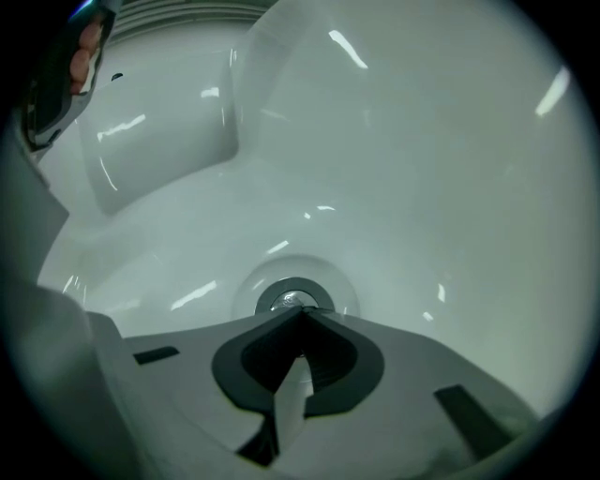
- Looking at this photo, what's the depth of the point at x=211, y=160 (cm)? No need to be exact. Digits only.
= 37
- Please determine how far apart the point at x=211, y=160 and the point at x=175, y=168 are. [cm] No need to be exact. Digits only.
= 13
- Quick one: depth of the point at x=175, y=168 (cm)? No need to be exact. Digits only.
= 34
